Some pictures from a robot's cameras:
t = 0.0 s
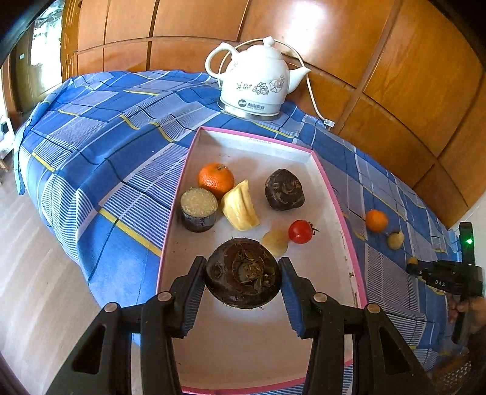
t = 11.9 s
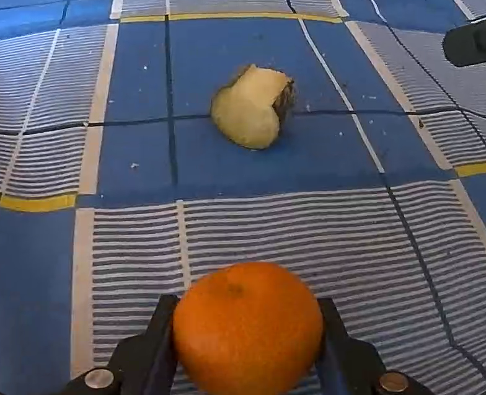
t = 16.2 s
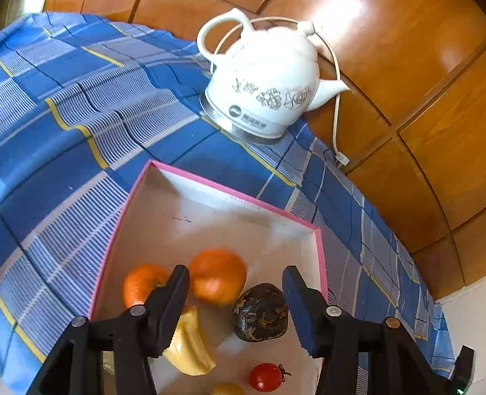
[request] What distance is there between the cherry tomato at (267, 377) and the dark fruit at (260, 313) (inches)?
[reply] They're about 2.1 inches apart.
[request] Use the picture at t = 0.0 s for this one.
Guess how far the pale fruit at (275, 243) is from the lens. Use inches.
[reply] Somewhere near 6.6 inches.
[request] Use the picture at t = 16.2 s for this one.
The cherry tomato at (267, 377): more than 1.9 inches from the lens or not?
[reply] Yes.
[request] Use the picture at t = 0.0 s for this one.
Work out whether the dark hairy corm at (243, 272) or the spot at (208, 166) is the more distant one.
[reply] It's the spot at (208, 166).
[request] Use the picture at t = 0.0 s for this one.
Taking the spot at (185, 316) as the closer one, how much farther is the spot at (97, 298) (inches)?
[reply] That's about 2.5 inches.
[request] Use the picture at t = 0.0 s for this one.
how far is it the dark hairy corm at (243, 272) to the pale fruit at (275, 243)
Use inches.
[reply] I get 3.0 inches.
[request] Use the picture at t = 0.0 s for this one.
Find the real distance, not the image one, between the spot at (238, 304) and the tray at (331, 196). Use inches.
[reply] Roughly 7.5 inches.
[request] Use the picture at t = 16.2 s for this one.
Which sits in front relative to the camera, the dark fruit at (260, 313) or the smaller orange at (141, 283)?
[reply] The smaller orange, I think.
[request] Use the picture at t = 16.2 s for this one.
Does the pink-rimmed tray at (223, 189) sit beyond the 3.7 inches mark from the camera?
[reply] Yes.
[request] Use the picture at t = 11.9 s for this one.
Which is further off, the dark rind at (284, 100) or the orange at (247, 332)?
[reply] The dark rind is the more distant one.
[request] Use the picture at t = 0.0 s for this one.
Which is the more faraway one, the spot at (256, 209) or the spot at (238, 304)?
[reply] The spot at (256, 209) is farther.
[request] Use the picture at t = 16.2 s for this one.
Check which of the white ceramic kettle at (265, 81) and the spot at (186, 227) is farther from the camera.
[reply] The white ceramic kettle at (265, 81) is the more distant one.
